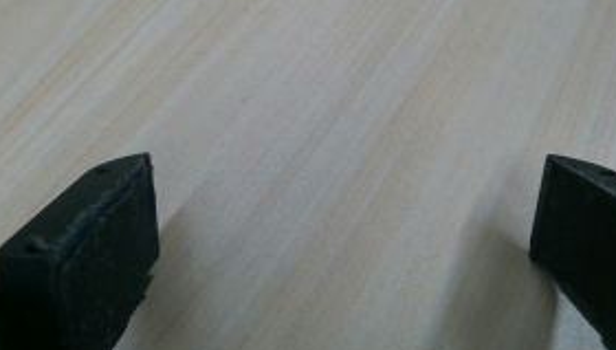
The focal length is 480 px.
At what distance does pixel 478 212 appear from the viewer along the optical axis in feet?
0.363

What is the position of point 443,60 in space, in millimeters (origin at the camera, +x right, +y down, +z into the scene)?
(37, -31, 128)

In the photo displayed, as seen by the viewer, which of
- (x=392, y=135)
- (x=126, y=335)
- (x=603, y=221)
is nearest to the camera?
(x=603, y=221)

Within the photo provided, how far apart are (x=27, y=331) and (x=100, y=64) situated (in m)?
0.084

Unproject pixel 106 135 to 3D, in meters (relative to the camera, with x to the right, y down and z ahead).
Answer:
(-0.050, -0.010, 0.117)

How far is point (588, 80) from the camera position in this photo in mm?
127

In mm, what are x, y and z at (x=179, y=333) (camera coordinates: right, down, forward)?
(-26, 32, 99)

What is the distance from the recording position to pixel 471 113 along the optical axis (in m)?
0.122

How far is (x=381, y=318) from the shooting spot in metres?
0.101

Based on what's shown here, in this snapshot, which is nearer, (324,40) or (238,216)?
(238,216)

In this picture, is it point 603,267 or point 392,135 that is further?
point 392,135

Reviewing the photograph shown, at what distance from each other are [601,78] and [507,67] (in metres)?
0.025

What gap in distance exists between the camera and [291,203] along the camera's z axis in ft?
0.364

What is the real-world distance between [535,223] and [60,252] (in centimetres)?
8.9

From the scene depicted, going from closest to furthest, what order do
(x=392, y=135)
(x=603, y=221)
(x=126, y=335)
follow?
(x=603, y=221) < (x=126, y=335) < (x=392, y=135)

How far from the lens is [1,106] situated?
0.120m

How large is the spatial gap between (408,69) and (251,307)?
2.86 inches

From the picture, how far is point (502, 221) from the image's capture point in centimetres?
11.0

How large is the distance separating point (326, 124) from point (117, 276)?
6.3 centimetres

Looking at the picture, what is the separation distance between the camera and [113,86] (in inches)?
4.86

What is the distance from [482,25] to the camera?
13.4 cm

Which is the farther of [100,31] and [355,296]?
[100,31]
